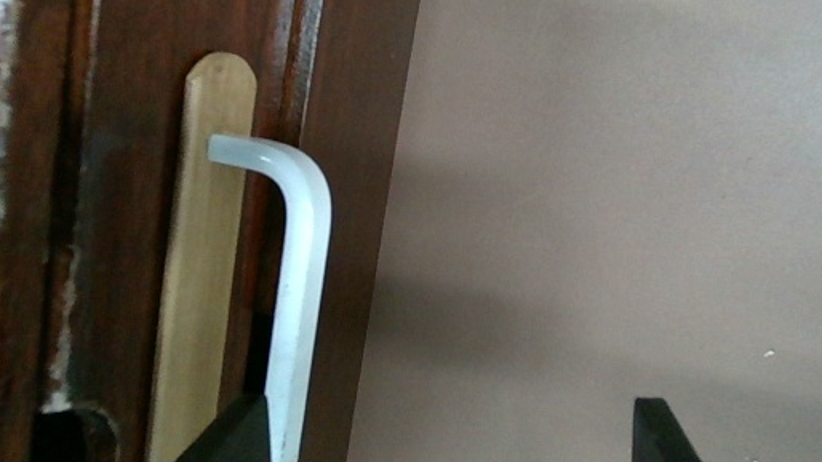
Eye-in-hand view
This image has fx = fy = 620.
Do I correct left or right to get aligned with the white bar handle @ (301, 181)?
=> The lateral correction needed for the white bar handle @ (301, 181) is to the left.
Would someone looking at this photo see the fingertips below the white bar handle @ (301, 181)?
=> Yes.
